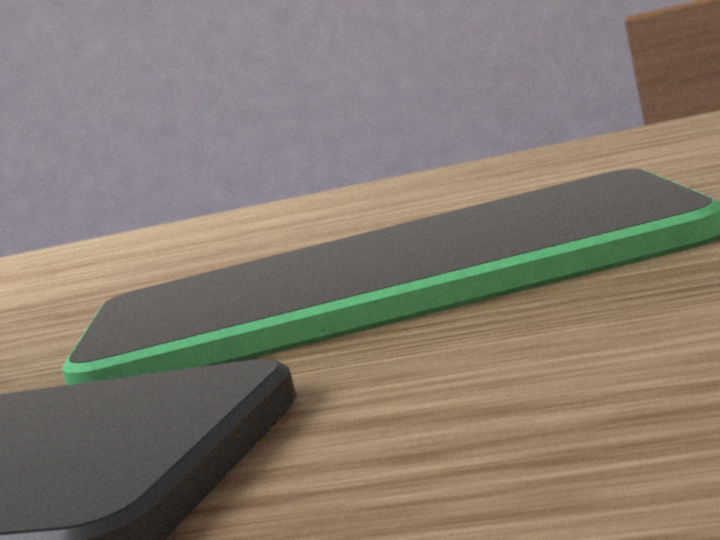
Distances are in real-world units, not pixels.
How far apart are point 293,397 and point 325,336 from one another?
0.04 metres

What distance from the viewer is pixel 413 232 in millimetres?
318

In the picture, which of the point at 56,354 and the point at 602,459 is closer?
the point at 602,459

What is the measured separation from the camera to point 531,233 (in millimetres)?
282

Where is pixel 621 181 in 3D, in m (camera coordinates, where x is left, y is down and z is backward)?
(-0.069, -0.023, -0.317)

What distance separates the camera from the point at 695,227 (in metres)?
0.27

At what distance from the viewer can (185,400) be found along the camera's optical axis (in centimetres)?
21.8

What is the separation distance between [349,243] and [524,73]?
13.101 ft

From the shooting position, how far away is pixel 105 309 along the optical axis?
0.32 m

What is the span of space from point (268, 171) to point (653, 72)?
1626 millimetres

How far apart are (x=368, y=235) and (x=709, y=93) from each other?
2.37 m

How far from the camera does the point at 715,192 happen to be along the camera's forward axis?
316mm

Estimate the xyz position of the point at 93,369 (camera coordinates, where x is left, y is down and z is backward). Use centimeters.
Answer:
(5.8, 2.2, -26.3)

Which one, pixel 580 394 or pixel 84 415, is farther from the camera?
pixel 84 415

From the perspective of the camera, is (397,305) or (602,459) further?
(397,305)

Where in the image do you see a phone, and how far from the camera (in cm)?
(393, 274), 27.6 cm

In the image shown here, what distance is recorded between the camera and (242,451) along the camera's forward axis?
202 millimetres

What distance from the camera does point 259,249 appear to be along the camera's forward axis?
0.40 m
